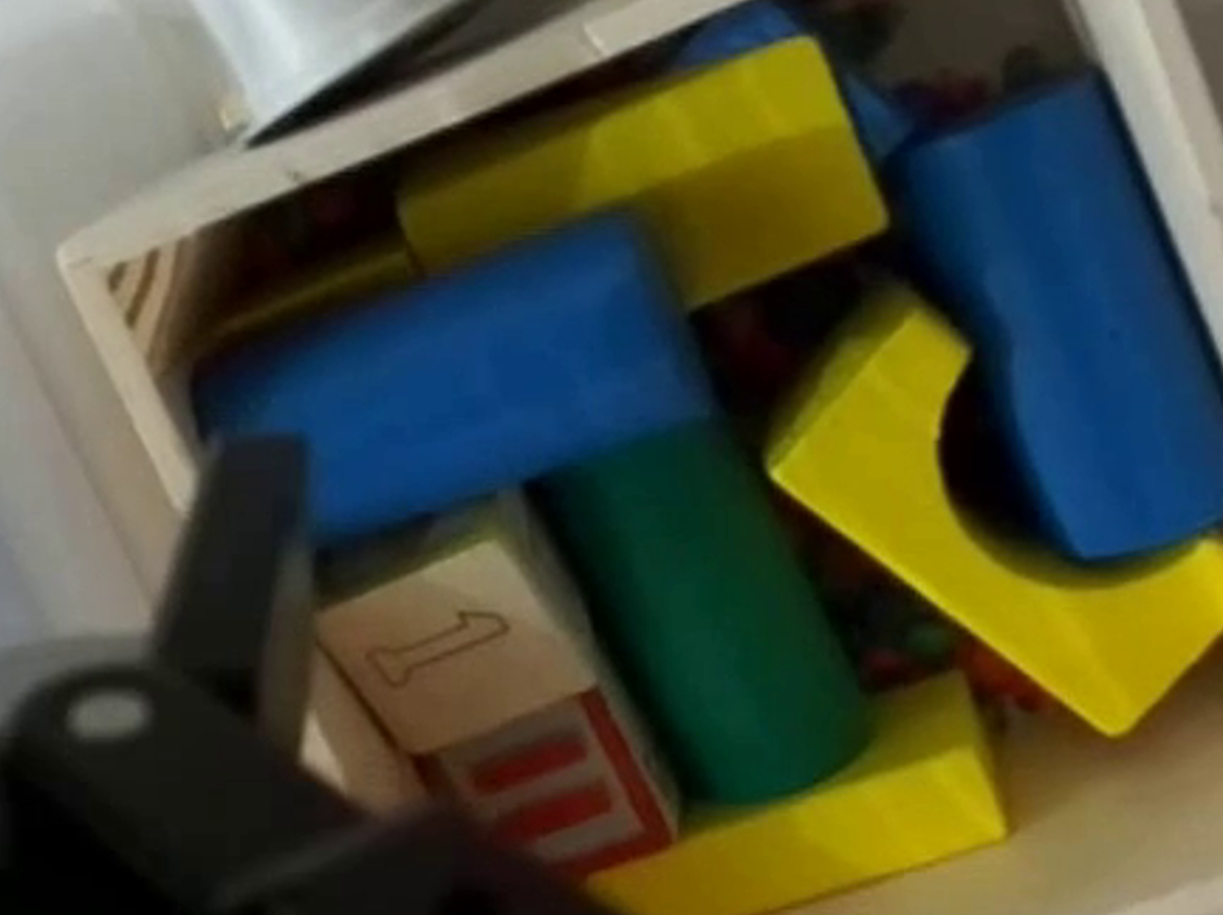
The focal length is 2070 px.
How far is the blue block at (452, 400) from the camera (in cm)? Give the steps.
Actual span: about 2.8 cm
Edge pixels: (412, 285), (486, 496)
Apparent span = sqrt((486 - 412)^2 + (496 - 285)^2) = 224 px
Distance from the camera = focal length * actual span / apparent span = 2070 * 2.8 / 224 = 25.9 cm
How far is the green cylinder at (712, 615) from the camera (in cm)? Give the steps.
Actual span: about 3.0 cm
Edge pixels: (613, 663), (804, 571)
Apparent span = sqrt((804 - 613)^2 + (663 - 571)^2) = 212 px
Distance from the camera = focal length * actual span / apparent span = 2070 * 3.0 / 212 = 29.3 cm
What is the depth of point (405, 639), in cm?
27.3
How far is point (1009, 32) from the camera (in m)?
0.29
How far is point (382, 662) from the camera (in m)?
0.28
